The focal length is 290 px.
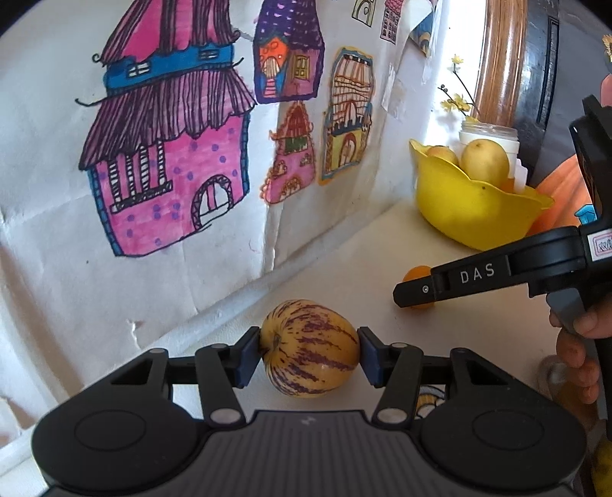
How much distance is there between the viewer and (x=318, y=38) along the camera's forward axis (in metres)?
0.125

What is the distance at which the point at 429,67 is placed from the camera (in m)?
0.303

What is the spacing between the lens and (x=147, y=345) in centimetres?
11.1

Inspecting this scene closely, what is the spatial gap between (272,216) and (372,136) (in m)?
0.144

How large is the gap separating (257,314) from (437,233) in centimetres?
27.0

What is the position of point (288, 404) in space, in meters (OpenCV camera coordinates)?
(-0.010, 0.076, 0.141)

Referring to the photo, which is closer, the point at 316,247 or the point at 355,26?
the point at 355,26

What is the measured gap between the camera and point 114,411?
0.168 ft

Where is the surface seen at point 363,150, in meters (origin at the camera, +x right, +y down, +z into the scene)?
(0.049, -0.101, 0.234)

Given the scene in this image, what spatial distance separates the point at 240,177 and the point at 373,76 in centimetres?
15.9

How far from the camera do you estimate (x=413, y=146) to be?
338mm

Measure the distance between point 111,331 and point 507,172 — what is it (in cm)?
35.2

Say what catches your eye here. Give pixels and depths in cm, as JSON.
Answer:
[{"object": "striped melon", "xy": [311, 349], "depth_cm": 11.6}]

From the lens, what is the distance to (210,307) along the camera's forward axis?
0.513 ft

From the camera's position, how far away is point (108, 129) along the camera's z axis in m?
0.071

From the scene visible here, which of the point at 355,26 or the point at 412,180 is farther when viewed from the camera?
the point at 412,180

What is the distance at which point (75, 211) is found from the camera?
7.3 cm

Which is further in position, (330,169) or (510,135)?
(510,135)
